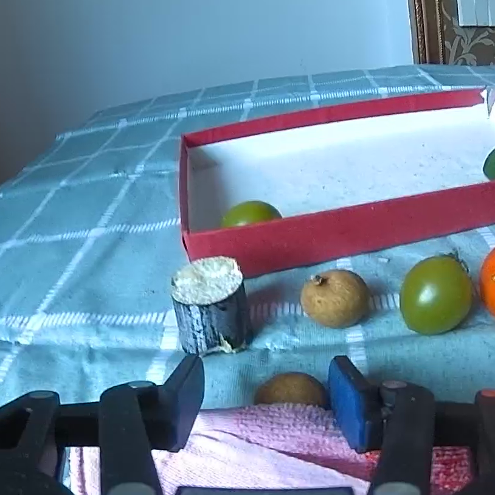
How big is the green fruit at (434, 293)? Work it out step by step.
True size: about 3.3 cm
Edge pixels: (425, 258), (446, 332)
Apparent size = sqrt((446 - 425)^2 + (332 - 258)^2) = 77 px
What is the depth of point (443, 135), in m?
0.387
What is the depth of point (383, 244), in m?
0.250
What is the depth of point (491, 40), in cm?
88.0
